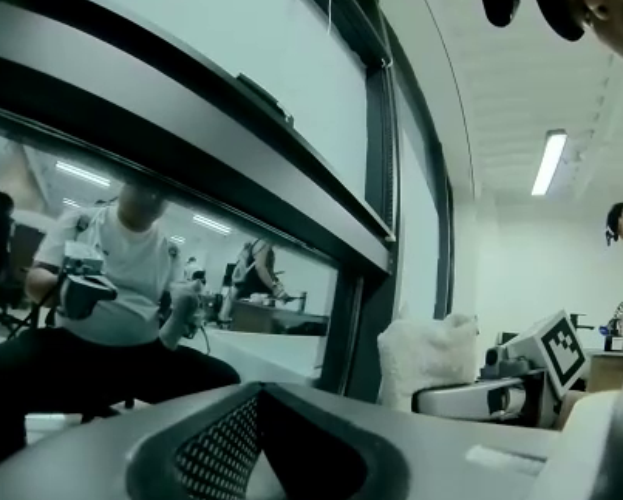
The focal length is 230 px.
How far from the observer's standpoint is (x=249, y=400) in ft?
0.28

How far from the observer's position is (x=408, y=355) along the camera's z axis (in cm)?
20.0

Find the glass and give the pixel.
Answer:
(155, 299)

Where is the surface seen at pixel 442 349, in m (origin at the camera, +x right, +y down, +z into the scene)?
(0.120, 0.084, 0.191)

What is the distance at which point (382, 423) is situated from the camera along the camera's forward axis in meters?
0.06

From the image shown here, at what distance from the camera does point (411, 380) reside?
190 millimetres

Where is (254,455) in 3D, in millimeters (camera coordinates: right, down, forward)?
(-23, 96, 84)

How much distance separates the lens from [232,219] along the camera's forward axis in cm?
36.0

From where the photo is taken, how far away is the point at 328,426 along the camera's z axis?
0.214ft

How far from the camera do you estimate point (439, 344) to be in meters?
0.19

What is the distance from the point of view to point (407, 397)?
0.18 metres
